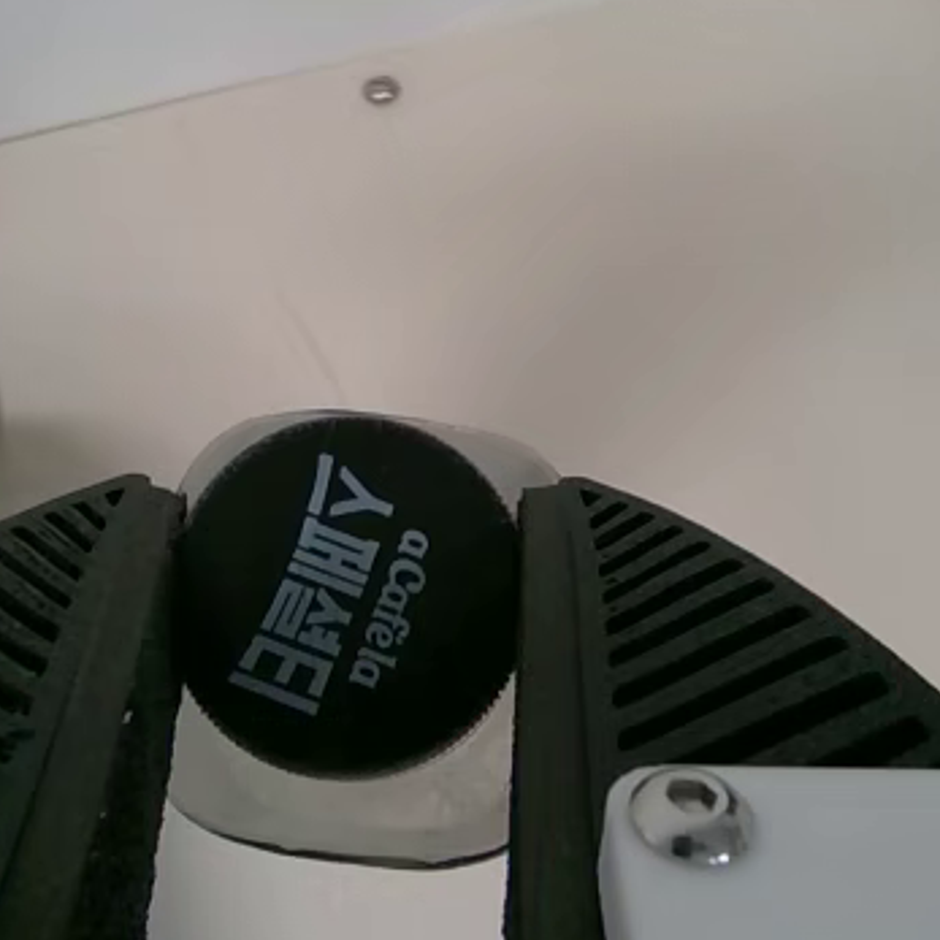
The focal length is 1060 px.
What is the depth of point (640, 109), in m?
0.429
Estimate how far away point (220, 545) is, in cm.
11.5
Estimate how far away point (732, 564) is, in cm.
10.5
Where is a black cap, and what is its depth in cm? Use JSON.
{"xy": [350, 572], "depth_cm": 11.3}
